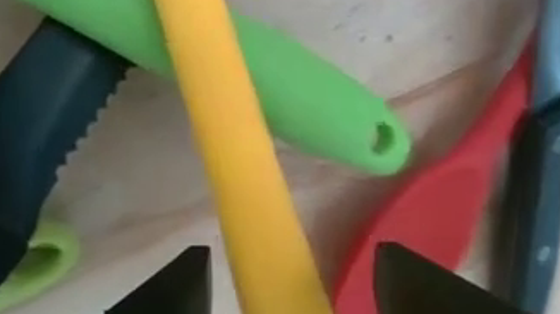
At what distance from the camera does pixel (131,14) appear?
The camera is 3.2 inches from pixel (131,14).

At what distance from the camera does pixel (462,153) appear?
The camera is 5.9 inches from pixel (462,153).

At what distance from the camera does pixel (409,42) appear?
The camera is 5.6 inches from pixel (409,42).

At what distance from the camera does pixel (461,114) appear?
The camera is 6.3 inches from pixel (461,114).

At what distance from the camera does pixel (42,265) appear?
The camera is 4.1 inches from pixel (42,265).

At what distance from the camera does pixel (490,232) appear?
The camera is 7.2 inches from pixel (490,232).

